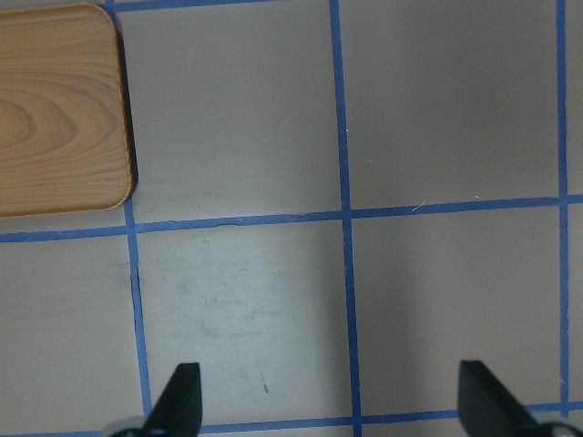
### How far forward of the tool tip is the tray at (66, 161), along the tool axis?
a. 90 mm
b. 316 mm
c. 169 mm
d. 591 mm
b.

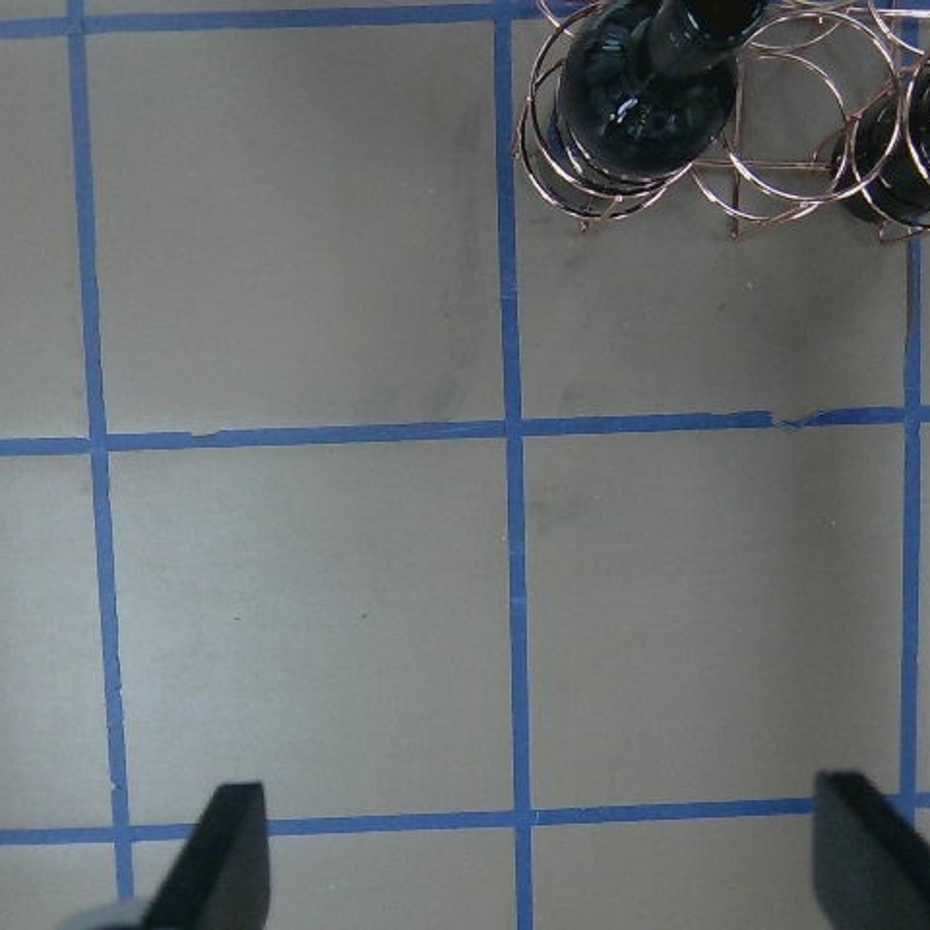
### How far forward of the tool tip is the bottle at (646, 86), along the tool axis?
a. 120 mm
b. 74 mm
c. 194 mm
c.

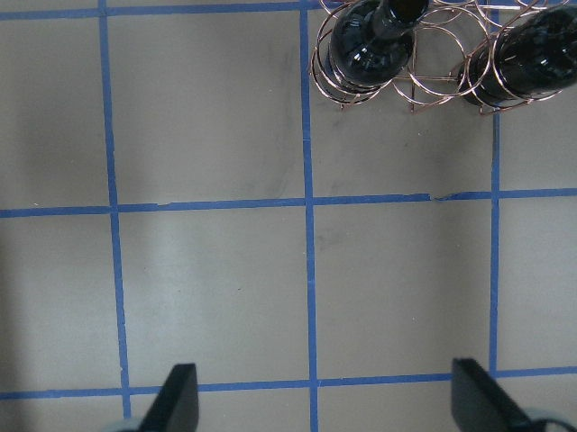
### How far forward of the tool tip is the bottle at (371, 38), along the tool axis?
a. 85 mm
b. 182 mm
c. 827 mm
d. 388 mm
b.

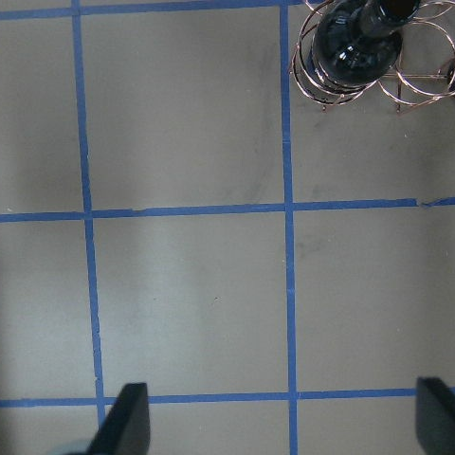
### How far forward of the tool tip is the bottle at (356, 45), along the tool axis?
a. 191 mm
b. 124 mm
a.

